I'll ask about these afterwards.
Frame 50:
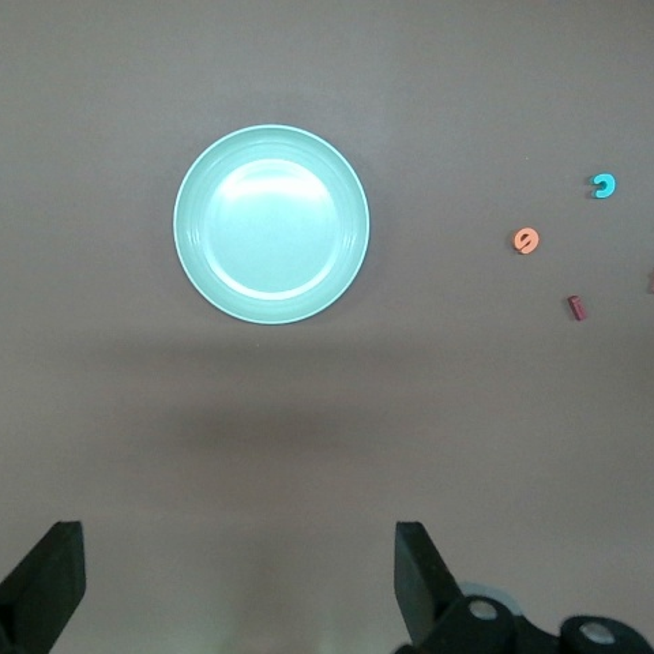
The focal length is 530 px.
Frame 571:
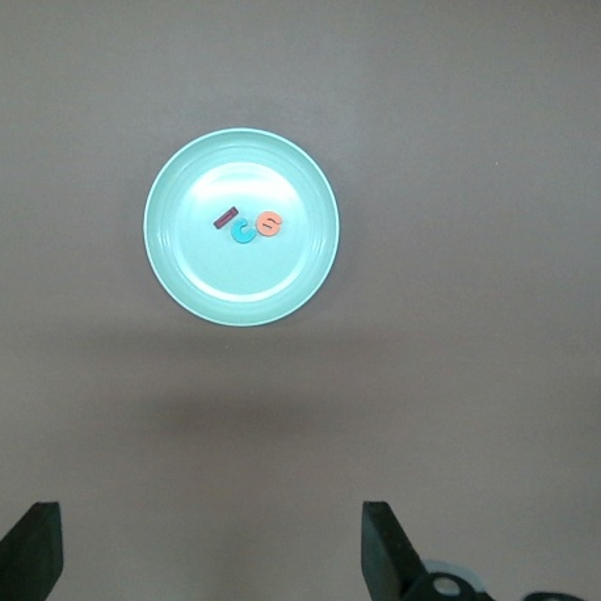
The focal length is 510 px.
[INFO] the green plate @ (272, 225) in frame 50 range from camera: 21.6in.
